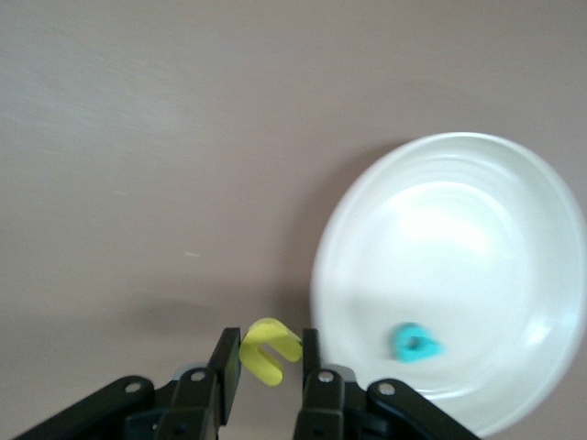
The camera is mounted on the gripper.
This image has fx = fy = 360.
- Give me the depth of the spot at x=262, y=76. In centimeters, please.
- I'd estimate 21.9 centimeters.
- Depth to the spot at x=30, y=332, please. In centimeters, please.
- Estimated at 19.7 centimeters.
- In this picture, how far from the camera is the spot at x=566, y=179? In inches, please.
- Around 10.6 inches.
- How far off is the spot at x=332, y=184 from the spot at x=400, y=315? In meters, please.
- Just about 0.099 meters.
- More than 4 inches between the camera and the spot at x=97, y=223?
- yes
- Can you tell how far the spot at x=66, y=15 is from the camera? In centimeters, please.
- It's about 19.5 centimeters away.
